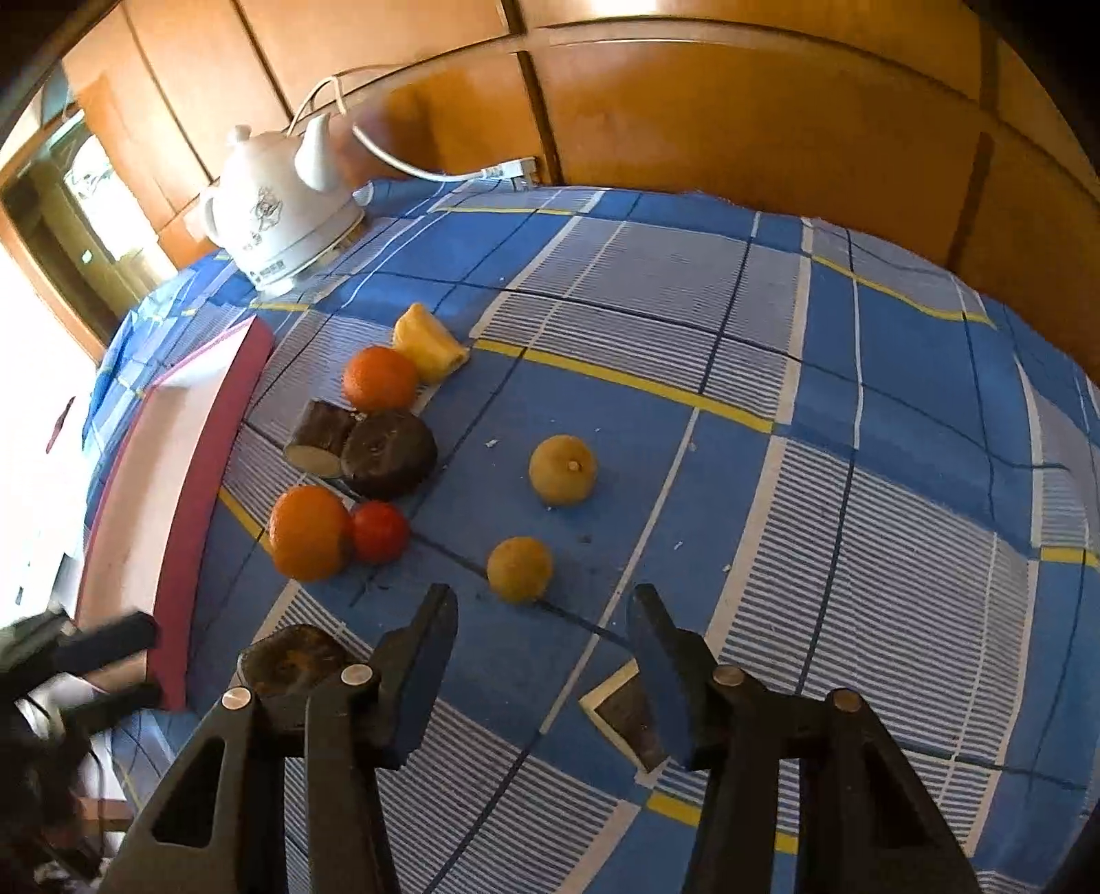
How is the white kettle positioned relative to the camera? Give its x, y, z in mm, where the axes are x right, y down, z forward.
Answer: (-242, -255, 275)
